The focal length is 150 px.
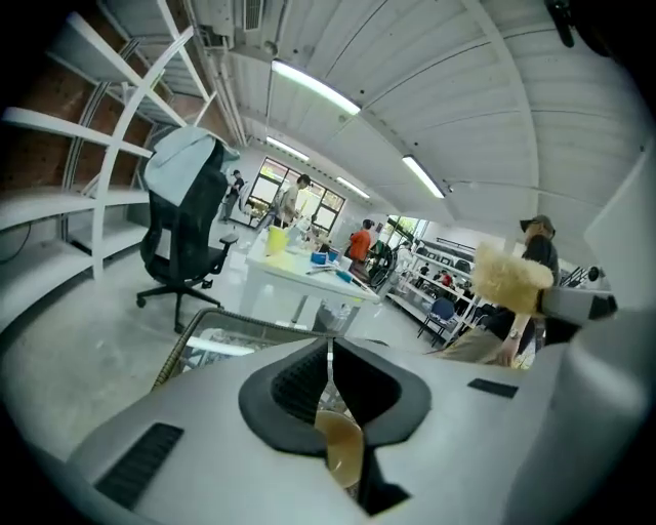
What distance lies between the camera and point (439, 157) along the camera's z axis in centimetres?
193.7

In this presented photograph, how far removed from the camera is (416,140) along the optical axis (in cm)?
188.3

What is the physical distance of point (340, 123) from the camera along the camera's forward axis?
2.26m

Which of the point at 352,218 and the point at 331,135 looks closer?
the point at 331,135

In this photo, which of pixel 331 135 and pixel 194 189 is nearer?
pixel 194 189

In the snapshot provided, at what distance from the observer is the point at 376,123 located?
1824 mm

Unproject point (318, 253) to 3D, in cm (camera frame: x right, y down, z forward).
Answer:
(-5.1, -4.0, 80.5)

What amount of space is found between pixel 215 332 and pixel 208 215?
65.4 centimetres

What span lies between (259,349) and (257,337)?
0.03 metres

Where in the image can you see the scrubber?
(510, 283)

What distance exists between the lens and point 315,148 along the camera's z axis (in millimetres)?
3293

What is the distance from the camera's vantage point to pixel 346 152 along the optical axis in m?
3.19

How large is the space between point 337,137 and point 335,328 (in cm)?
354.0

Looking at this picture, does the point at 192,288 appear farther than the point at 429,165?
No

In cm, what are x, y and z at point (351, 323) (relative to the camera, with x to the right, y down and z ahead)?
(11.1, 30.0, 71.0)

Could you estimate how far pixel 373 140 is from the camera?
2393mm

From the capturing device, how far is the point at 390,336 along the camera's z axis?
209.6 cm

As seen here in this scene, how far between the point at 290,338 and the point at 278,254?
0.36m
